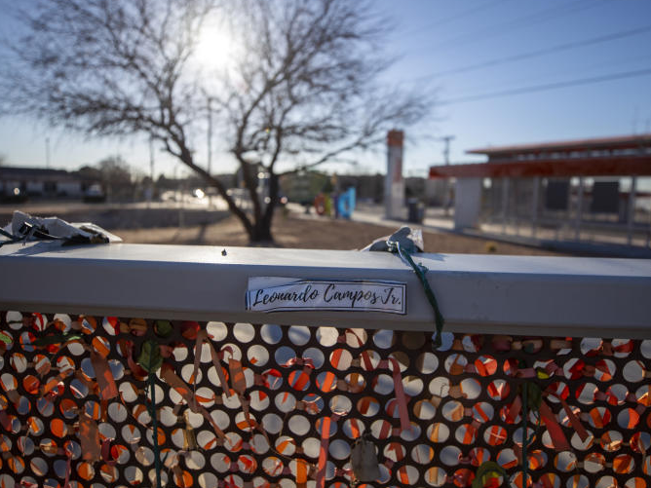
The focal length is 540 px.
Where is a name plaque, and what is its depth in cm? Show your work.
Location: (325, 294)
Endpoints: (245, 294), (404, 296)
Apparent size = sqrt((404 - 245)^2 + (296 - 294)^2) = 159 px
Real size ≈ 14.0 cm
Depth = focal length * real size / apparent size = 540 * 14.0 / 159 = 47.5 cm
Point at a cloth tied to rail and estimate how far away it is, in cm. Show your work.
Location: (59, 230)
Endpoints: (8, 223), (123, 241)
Apparent size = sqrt((123 - 8)^2 + (241 - 223)^2) = 116 px
Real size ≈ 13.1 cm
Depth = focal length * real size / apparent size = 540 * 13.1 / 116 = 61.0 cm
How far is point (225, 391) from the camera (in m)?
0.53
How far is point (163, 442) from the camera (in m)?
0.55
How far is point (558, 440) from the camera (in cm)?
49.2
